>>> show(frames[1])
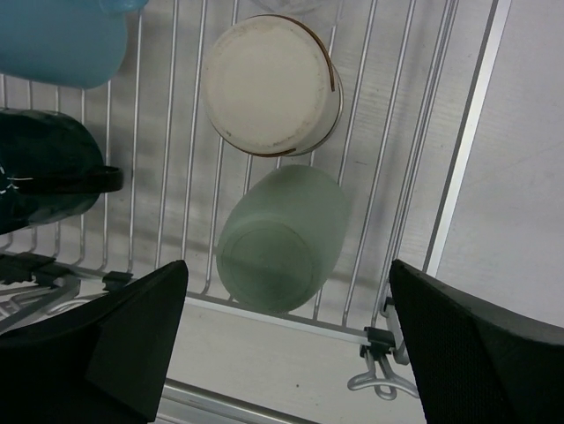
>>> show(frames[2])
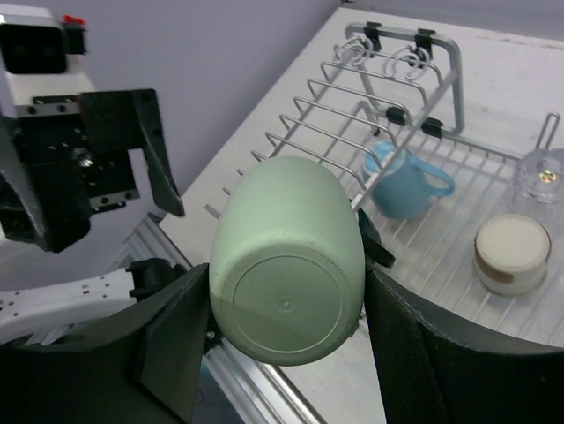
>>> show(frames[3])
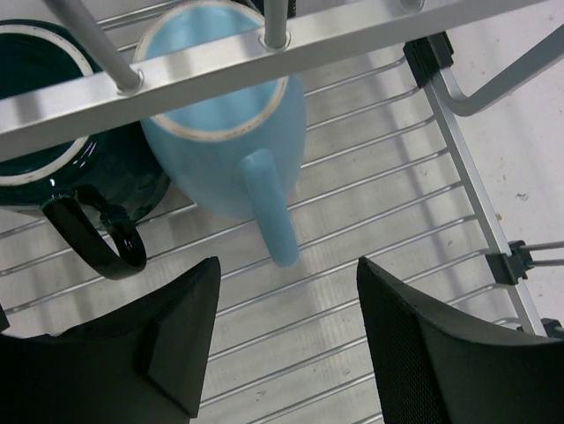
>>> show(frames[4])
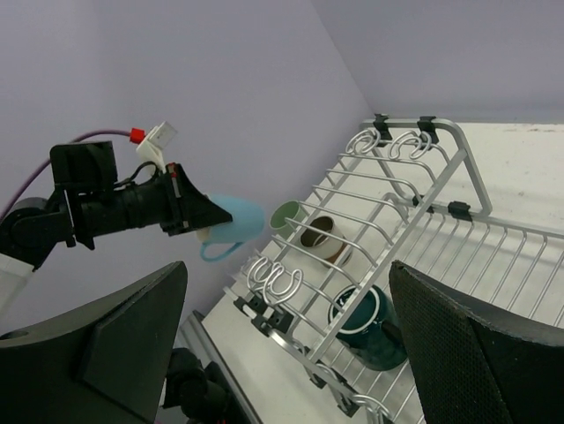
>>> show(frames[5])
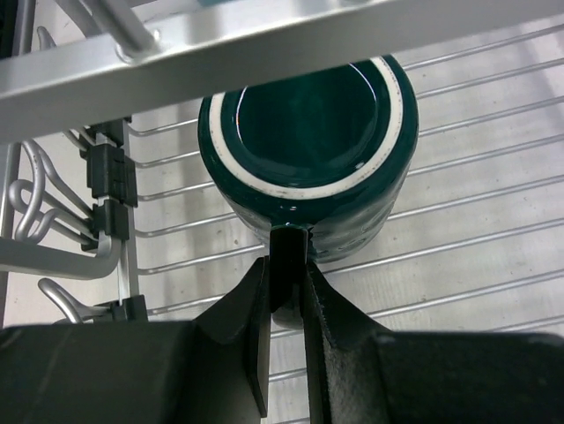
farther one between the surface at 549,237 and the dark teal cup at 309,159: the surface at 549,237
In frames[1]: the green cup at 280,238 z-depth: 16.4 centimeters
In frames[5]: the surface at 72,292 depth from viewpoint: 26.1 centimeters
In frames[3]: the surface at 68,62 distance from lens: 14.3 centimeters
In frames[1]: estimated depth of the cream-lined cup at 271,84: 16.7 centimeters
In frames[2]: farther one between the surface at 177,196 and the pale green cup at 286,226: the surface at 177,196
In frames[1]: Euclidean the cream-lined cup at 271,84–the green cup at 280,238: 7.4 centimeters
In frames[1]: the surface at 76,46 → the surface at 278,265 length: 19.5 centimeters
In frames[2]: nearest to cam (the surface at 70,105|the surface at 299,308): the surface at 299,308
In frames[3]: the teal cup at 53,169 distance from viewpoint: 13.6 centimeters
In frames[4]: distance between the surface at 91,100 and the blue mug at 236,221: 39.5 centimeters
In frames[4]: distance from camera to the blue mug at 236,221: 53.4 centimeters
